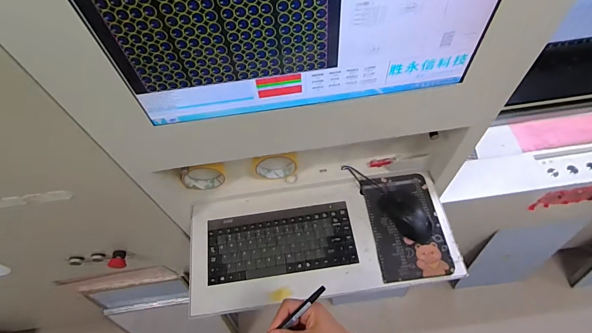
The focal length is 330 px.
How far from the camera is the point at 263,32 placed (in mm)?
343

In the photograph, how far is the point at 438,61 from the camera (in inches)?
15.96

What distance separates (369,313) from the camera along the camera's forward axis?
135.9 centimetres

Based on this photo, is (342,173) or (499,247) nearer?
(342,173)

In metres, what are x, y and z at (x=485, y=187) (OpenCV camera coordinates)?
(0.464, 0.051, 0.817)

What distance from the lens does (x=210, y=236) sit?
647 mm

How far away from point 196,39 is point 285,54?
3.71 inches

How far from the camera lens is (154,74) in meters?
0.372

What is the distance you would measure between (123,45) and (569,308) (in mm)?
1774

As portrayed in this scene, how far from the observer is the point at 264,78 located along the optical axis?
0.395m

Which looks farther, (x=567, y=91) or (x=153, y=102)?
(x=567, y=91)

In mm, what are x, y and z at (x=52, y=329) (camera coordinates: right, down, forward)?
(-954, 639, 1304)

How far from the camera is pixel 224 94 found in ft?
1.340

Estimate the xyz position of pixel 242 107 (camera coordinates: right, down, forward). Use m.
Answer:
(-0.069, -0.076, 0.427)

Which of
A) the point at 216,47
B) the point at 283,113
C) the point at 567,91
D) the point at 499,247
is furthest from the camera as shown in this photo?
the point at 499,247

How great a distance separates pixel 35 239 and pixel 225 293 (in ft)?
3.243

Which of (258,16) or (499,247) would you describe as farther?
(499,247)

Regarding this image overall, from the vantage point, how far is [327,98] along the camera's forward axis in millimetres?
441

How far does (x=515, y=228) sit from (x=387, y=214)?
2.460 feet

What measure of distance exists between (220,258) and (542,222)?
1.032 meters

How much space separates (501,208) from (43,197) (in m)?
1.287

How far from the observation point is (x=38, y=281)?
1241 mm

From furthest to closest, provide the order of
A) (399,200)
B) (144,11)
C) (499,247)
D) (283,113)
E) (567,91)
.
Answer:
1. (499,247)
2. (567,91)
3. (283,113)
4. (399,200)
5. (144,11)
